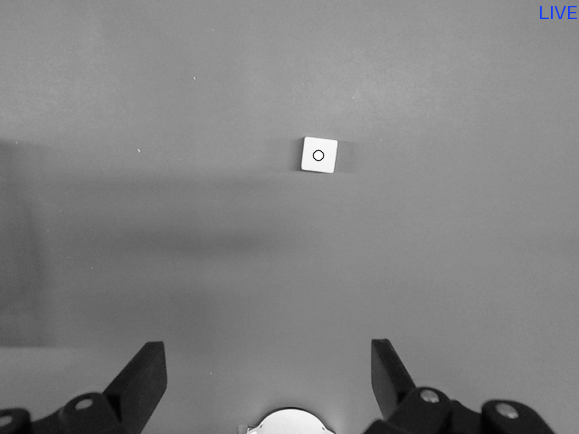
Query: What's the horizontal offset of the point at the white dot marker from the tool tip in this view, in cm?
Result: 5.6 right
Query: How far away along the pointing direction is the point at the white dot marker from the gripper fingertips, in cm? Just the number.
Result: 38.4
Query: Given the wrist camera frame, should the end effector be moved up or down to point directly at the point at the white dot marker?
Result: up
